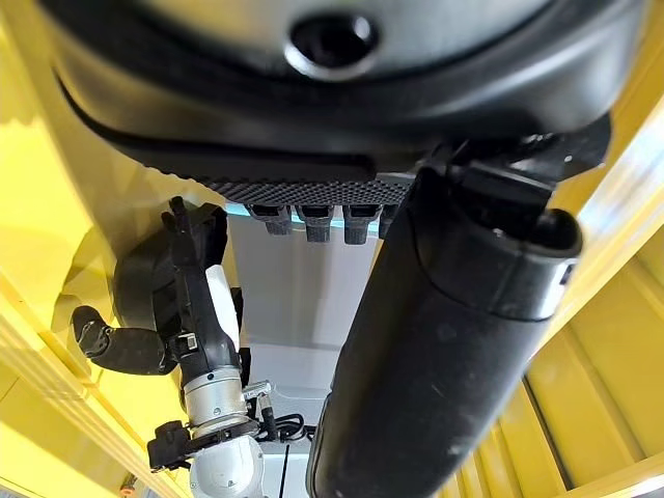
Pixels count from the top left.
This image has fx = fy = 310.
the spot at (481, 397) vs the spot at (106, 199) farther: the spot at (106, 199)
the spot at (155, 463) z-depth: 27 cm
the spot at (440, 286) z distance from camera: 7 cm
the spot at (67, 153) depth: 25 cm
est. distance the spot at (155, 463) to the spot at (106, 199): 24 cm
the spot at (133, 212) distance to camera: 34 cm
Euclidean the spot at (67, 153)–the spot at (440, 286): 32 cm
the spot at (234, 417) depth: 27 cm
